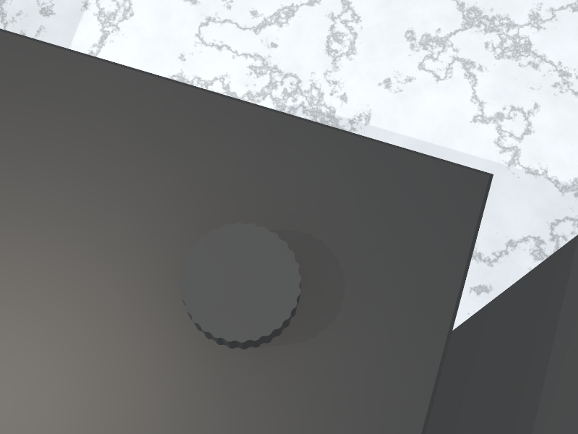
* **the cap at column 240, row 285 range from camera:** 0.416 m.
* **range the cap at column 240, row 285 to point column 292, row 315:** 0.032 m.
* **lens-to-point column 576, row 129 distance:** 1.289 m.
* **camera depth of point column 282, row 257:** 0.419 m.
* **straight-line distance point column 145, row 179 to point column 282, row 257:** 0.083 m.
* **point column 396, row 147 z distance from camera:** 0.460 m.
